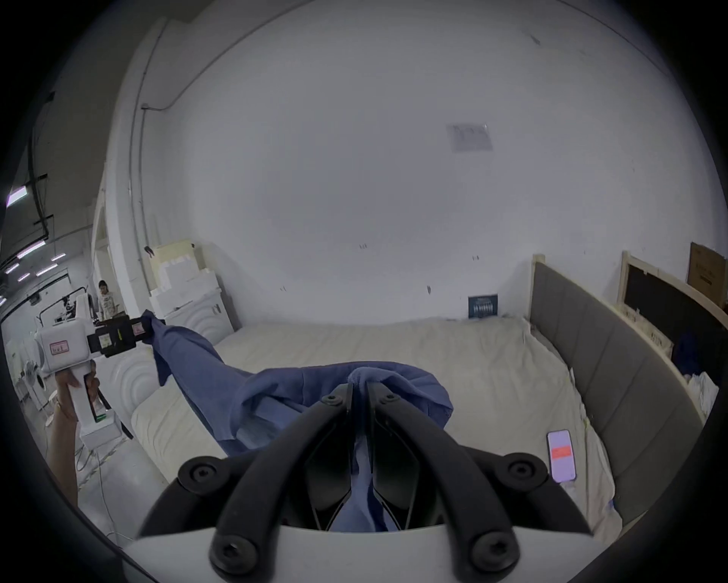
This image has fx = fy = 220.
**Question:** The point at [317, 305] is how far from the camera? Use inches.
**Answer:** Its depth is about 55.7 inches.

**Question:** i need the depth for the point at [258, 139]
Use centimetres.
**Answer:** Maybe 109.3 centimetres.

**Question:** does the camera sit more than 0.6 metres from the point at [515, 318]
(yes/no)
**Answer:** yes

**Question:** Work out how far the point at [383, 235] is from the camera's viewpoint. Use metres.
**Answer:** The point at [383, 235] sits about 1.142 metres away.

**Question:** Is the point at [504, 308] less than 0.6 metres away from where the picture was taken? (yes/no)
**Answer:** no

